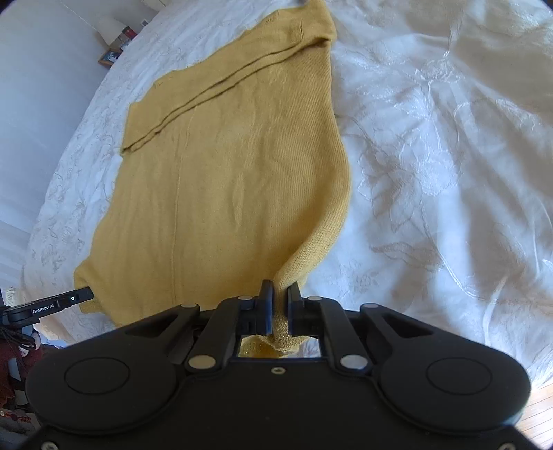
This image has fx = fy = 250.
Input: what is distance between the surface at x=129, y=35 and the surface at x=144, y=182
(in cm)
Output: 165.7
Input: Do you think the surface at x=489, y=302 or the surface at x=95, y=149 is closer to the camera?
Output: surface at x=489, y=302
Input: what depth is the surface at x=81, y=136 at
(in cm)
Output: 61.3
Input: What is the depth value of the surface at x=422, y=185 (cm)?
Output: 14.8
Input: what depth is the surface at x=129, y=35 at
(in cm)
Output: 113.4
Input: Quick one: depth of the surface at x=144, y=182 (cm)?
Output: 31.5
